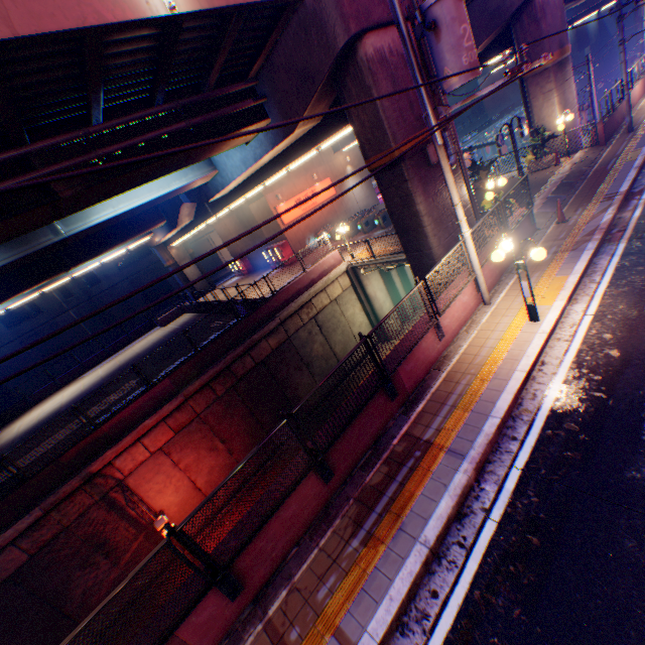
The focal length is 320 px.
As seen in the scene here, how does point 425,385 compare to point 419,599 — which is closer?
point 419,599

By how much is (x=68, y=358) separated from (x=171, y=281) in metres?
15.5

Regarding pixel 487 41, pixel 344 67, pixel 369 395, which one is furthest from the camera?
pixel 487 41

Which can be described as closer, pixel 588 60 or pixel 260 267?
pixel 588 60

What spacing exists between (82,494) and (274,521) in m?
11.4

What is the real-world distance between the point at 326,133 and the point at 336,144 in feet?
63.1

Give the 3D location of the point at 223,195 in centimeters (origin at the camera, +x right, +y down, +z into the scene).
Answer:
(-575, -738, 1867)

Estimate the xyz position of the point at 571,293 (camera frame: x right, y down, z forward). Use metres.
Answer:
(6.58, -0.76, 8.51)

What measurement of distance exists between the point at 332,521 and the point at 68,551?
42.3ft

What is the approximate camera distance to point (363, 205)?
32.3 m

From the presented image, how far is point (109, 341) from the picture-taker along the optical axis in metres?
41.6

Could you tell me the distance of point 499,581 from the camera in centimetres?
442

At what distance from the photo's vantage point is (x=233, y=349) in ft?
53.4

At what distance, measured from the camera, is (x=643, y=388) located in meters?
5.69

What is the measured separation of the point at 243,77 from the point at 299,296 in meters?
10.4

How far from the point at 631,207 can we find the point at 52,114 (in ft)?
56.6

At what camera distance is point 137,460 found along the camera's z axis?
1373 centimetres

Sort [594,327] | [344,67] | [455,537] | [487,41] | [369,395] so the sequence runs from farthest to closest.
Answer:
1. [487,41]
2. [344,67]
3. [594,327]
4. [369,395]
5. [455,537]

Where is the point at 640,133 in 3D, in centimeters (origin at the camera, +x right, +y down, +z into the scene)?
(1565, -930, 1588)

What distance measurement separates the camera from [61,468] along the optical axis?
1238cm

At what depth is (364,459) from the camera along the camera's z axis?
6.90 metres

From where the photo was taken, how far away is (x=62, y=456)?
12.4m

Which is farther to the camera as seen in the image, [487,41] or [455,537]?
[487,41]
